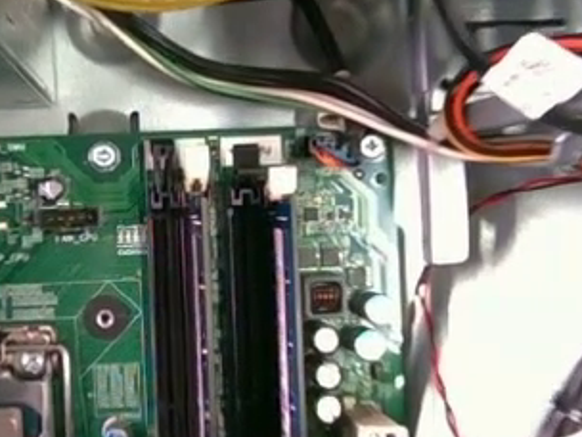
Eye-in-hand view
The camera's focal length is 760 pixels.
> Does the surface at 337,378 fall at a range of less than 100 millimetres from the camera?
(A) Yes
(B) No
B
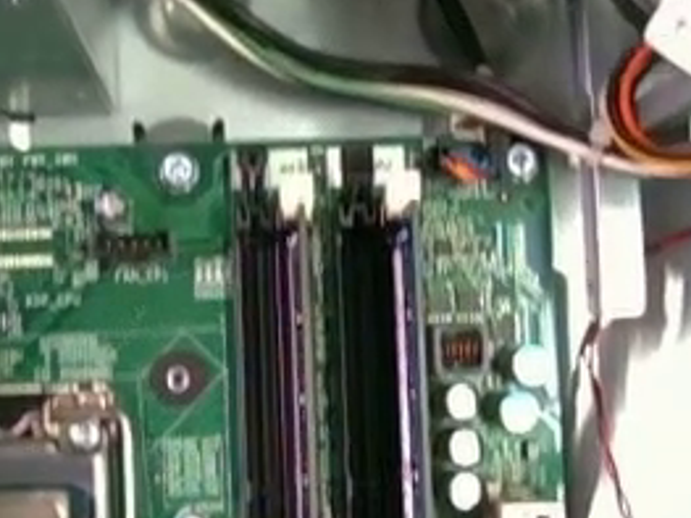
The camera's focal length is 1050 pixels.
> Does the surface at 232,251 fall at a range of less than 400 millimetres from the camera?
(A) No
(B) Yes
B
